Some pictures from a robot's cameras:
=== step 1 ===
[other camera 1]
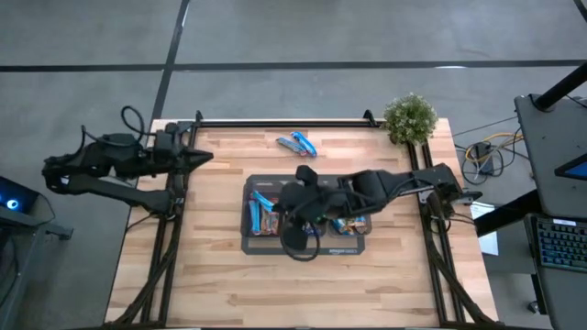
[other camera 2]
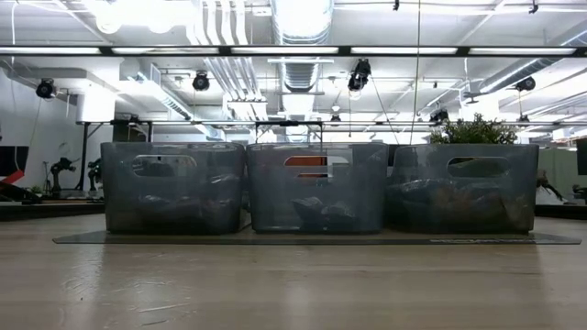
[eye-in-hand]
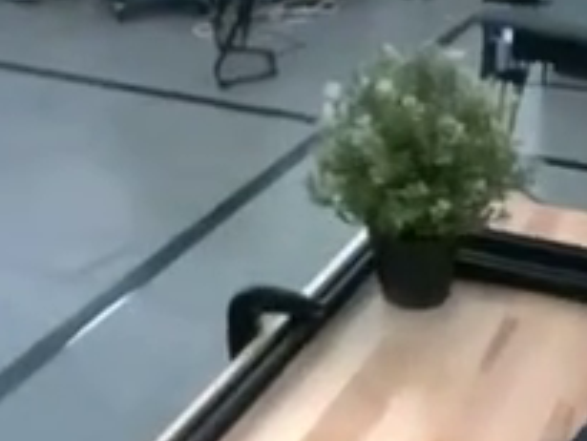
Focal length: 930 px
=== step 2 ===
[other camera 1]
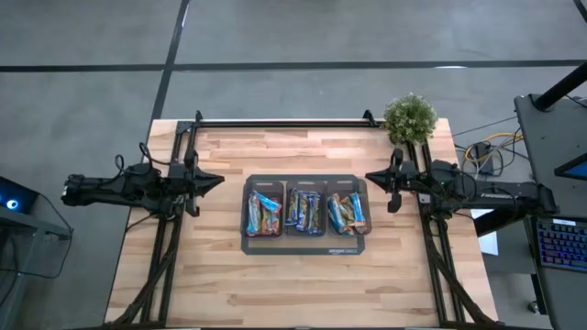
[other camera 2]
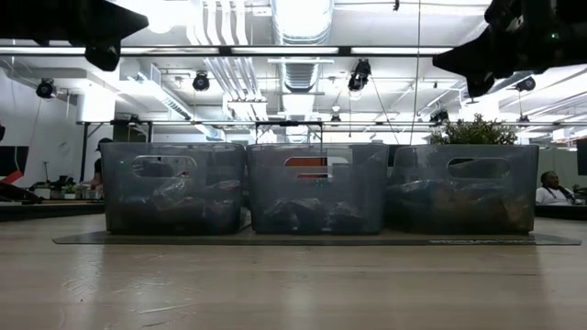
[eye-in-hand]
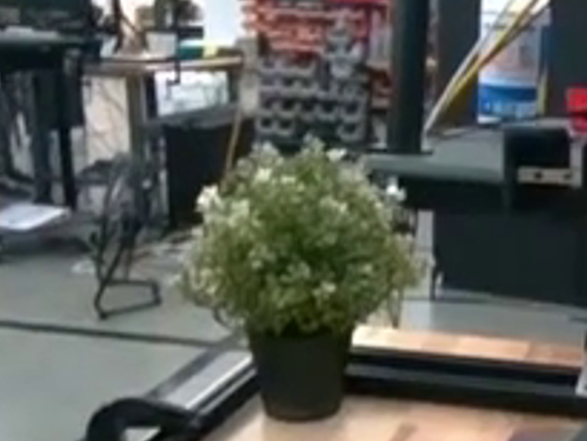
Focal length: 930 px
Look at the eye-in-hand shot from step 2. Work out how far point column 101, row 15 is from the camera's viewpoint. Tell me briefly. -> About 4.45 metres.
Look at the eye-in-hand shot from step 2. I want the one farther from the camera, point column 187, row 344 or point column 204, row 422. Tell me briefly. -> Farther: point column 187, row 344
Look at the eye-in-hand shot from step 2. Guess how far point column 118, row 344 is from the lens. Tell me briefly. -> About 2.91 metres from the camera.
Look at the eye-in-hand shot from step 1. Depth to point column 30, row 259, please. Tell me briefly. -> Roughly 2.51 metres.
